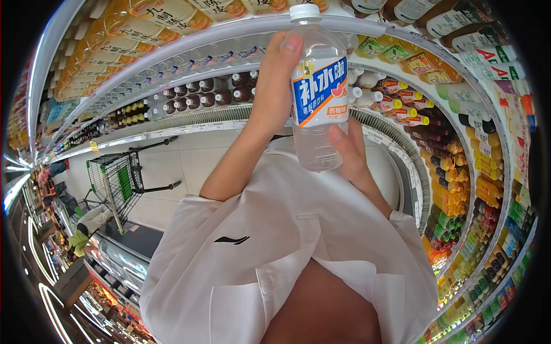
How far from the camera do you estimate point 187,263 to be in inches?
6.59

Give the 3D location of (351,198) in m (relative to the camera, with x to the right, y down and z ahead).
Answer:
(0.122, 0.042, 0.256)

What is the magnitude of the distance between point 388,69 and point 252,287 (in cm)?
67.0

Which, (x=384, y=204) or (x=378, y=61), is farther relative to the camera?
(x=378, y=61)

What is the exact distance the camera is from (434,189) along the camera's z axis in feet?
2.805

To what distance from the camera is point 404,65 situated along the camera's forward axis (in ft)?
1.245

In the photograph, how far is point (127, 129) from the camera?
0.985 meters

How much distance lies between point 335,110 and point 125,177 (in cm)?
150.1

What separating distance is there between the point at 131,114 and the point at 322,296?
4.330ft

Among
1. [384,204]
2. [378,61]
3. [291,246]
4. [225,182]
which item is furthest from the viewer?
[378,61]

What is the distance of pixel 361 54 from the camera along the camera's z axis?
414 millimetres

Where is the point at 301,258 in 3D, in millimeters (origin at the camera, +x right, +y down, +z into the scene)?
(27, 86, 158)

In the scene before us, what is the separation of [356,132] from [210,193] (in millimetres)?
256

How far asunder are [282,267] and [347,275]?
71 millimetres

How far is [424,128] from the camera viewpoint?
59.2cm

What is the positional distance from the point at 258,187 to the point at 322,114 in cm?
16.6

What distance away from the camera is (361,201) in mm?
249

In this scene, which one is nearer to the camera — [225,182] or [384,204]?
[225,182]

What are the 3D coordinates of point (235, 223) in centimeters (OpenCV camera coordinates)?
(-5.0, 6.8, 22.1)

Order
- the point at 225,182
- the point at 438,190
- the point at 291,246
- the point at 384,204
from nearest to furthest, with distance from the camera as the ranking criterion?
the point at 291,246 → the point at 225,182 → the point at 384,204 → the point at 438,190

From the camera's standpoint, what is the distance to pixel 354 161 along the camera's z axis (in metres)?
0.189

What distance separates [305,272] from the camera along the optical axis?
0.167 metres
